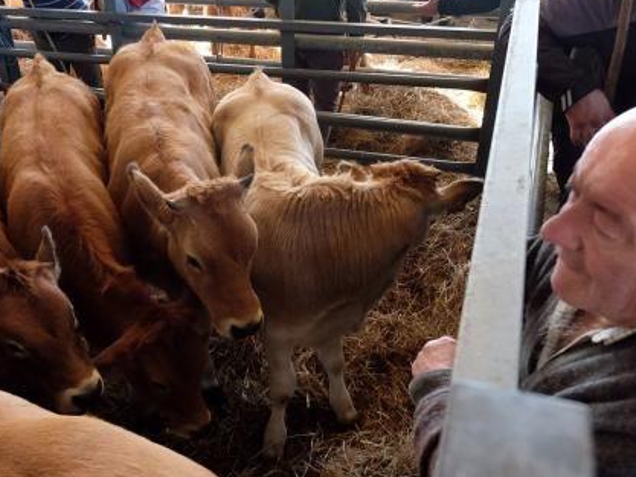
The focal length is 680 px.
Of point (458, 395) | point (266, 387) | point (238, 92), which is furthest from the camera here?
point (238, 92)

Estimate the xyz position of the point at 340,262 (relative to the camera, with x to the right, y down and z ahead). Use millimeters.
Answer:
(90, 118, 3297)

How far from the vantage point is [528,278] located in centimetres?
234

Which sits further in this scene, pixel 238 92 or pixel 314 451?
pixel 238 92

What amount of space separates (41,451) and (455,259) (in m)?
3.42

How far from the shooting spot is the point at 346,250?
327cm

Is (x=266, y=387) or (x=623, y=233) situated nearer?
(x=623, y=233)

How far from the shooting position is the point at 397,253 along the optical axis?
3328mm

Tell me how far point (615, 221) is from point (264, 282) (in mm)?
2120

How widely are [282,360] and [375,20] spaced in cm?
686

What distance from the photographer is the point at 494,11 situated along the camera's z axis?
210 inches

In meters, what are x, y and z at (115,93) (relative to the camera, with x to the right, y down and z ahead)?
(-1.50, -1.07, 4.81)

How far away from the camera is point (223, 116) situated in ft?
15.6

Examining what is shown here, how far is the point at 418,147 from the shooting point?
622cm

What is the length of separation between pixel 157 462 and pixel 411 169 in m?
1.94

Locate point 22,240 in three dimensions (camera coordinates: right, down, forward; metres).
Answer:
(-1.65, 0.01, 3.55)

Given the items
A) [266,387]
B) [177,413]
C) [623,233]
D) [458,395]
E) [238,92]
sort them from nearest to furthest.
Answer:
1. [458,395]
2. [623,233]
3. [177,413]
4. [266,387]
5. [238,92]

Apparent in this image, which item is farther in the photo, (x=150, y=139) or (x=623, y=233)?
(x=150, y=139)

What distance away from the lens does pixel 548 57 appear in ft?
11.1

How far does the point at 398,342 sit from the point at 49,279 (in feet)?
7.11

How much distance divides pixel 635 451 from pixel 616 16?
2593mm

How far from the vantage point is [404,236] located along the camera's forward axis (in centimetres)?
327

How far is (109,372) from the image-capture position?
335 cm
